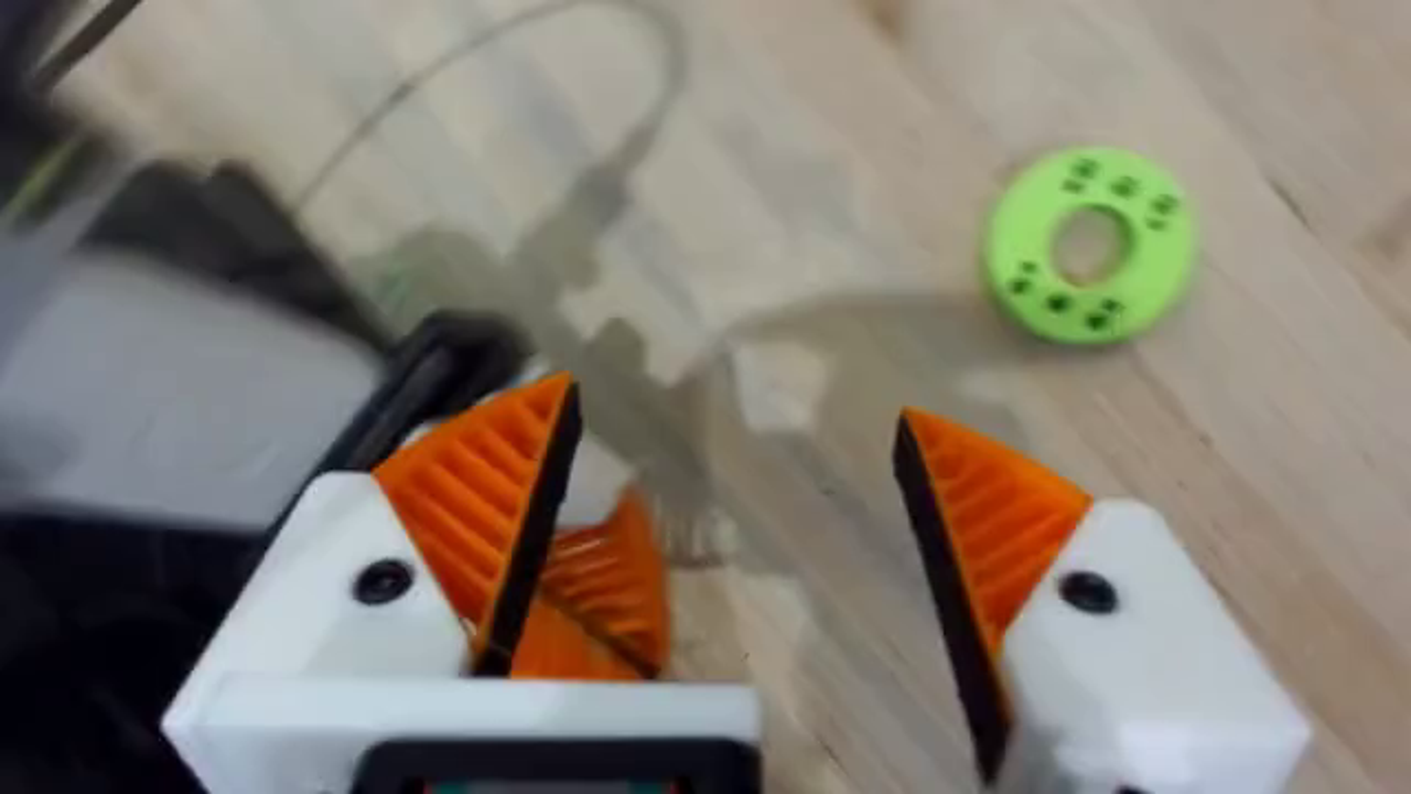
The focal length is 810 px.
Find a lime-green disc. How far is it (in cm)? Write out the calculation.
Pixel: (1094, 177)
Opposite edges: (986, 245), (1193, 245)
Size in pixels = 1193 - 986 = 207 px
True size ≈ 8.8 cm
Distance from the camera = focal length · true size / size in pixels = 810 · 8.8 / 207 = 34.4 cm
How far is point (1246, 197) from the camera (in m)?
0.37
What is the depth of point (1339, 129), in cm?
36.0
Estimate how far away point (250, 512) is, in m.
0.22
